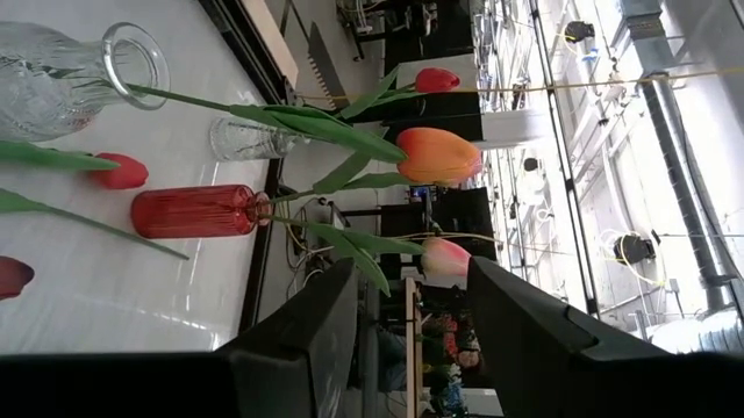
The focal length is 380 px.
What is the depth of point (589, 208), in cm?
378.9
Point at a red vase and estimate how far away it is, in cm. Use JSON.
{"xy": [207, 210], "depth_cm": 36.0}
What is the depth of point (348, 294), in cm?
9.0
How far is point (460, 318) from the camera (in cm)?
322.1
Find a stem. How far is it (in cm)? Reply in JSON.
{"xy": [148, 91], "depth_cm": 23.1}
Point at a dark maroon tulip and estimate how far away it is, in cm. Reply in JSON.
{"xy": [16, 272], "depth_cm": 25.6}
